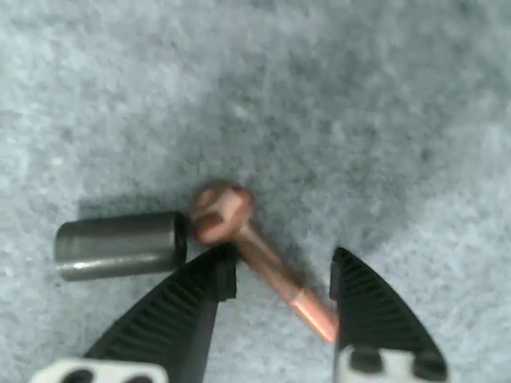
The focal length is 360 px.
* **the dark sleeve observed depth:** 11 cm
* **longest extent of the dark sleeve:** 4 cm
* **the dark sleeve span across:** 2 cm
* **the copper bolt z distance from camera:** 11 cm
